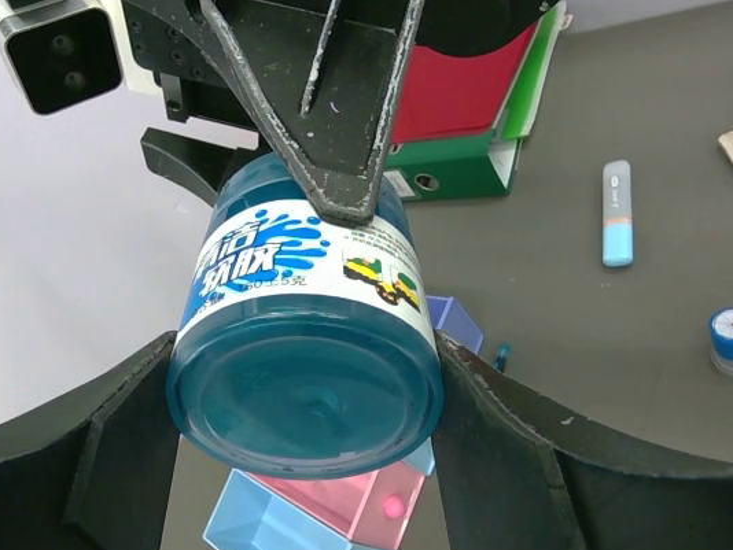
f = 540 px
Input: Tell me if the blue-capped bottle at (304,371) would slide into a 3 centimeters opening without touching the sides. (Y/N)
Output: N
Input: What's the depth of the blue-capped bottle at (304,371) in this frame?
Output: I'd estimate 0.111 meters.
